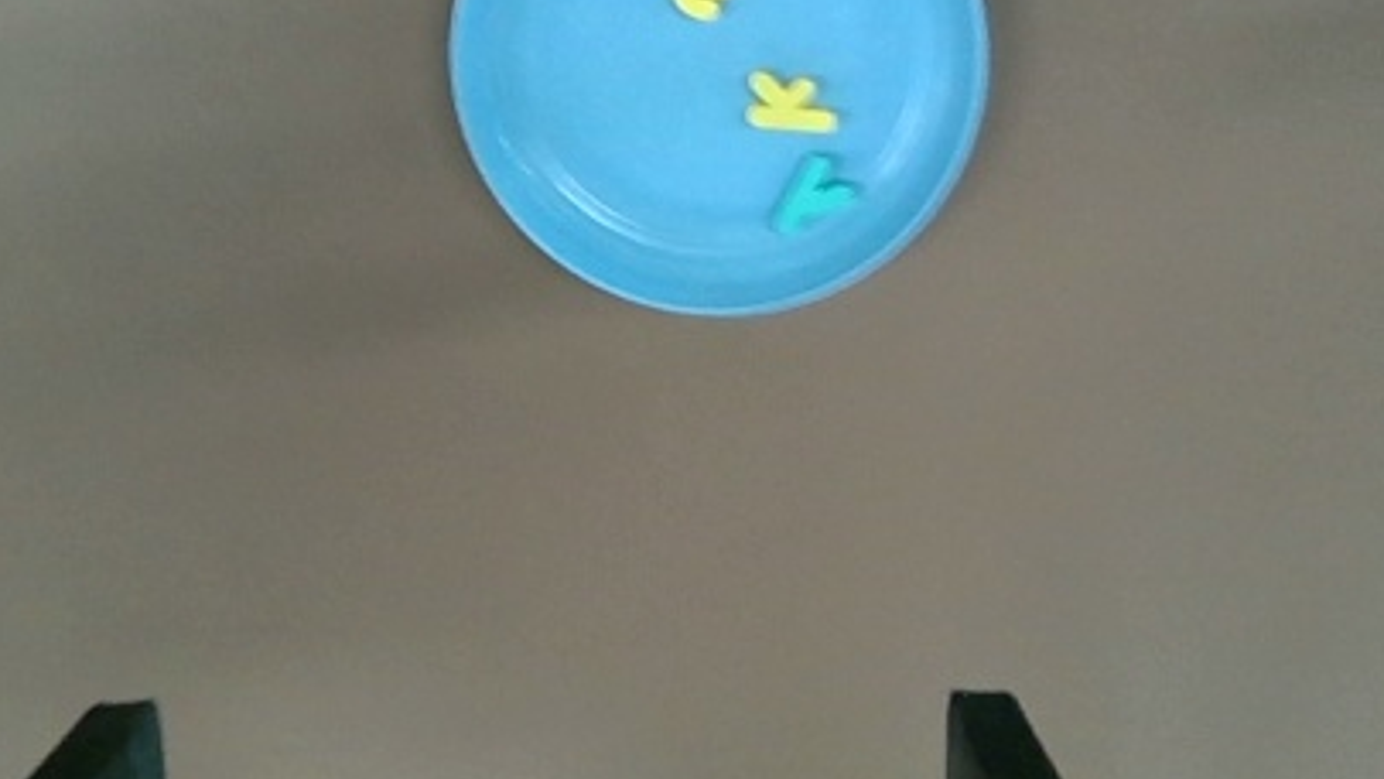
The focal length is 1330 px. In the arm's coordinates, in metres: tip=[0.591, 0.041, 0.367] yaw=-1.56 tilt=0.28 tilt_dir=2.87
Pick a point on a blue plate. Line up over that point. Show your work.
Blue plate: at (722, 15)
Where the gripper would land: (693, 45)
Offset right in the image ≈ 0.011 m
Offset up in the image ≈ 0.012 m
Image right, in the arm's axes = (cos(yaw), sin(yaw)) = (cos(-1.56), sin(-1.56)) = (0.011, -1.000)
Image up, in the arm's axes = (-sin(yaw), cos(yaw)) = (1.000, 0.011)
Move = offset right * image right + offset up * image up = 0.011 * (0.011, -1.000) + 0.012 * (1.000, 0.011) = (0.012, -0.011) m
Goal = tip + move = (0.591, 0.041) + (0.012, -0.011) = (0.603, 0.030) m
Length of the move = sqrt(0.012^2 + (-0.011)^2) = 0.016 m
Lined up already (within 0.02 m)? 0.016 < 0.02, so yes
